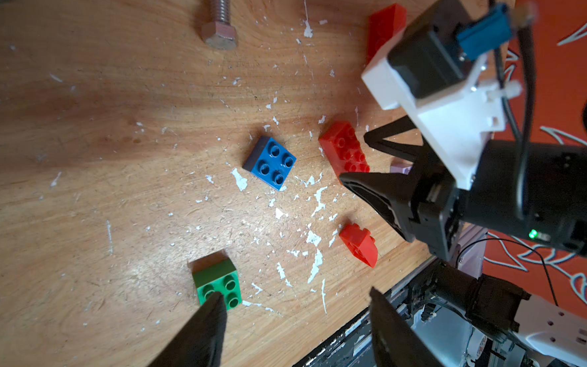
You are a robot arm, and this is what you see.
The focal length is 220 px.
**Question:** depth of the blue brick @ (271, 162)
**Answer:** 7.2 in

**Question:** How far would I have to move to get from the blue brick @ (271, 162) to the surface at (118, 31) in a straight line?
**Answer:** 4.8 in

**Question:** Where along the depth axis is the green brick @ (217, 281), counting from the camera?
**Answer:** 7.0 in

